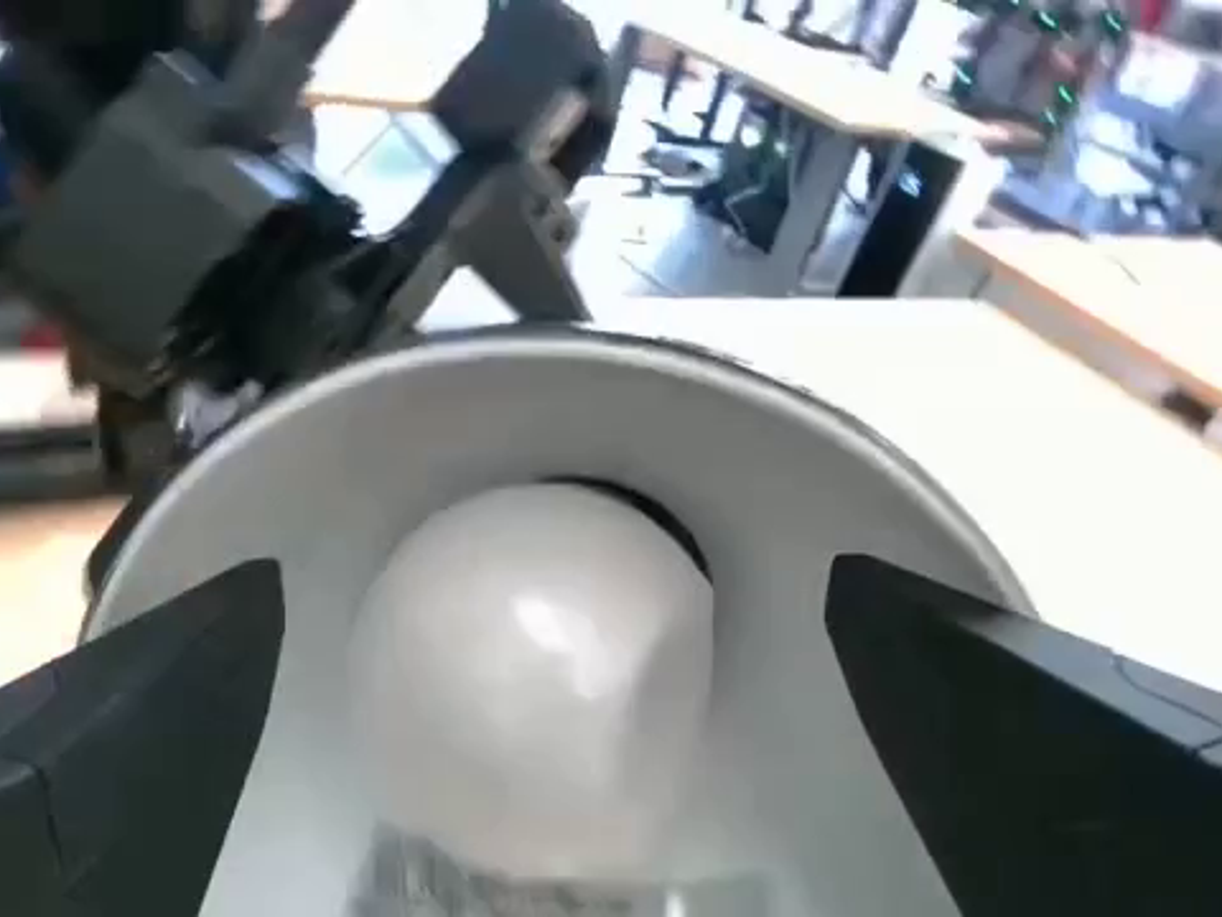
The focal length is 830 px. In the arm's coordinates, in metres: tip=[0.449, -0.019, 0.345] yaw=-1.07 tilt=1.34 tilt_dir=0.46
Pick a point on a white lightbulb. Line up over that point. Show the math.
White lightbulb: at (535, 640)
Spot straight below the gripper: below the image
Gap right in the image ≈ -0.002 m
Gap up in the image ≈ 0.017 m
Image right, in the arm's axes = (cos(yaw), sin(yaw)) = (cos(-1.07), sin(-1.07)) = (0.480, -0.877)
Image up, in the arm's axes = (-sin(yaw), cos(yaw)) = (0.877, 0.480)
Move = gap right · image right + gap up · image up = -0.002 · (0.480, -0.877) + 0.017 · (0.877, 0.480) = (0.014, 0.010) m
Goal = tip + move = (0.449, -0.019) + (0.014, 0.010) = (0.463, -0.009) m
Length of the move = √(0.014² + 0.010²) = 0.017 m
Lined up already (within 0.02 m)? 0.017 < 0.02, so yes
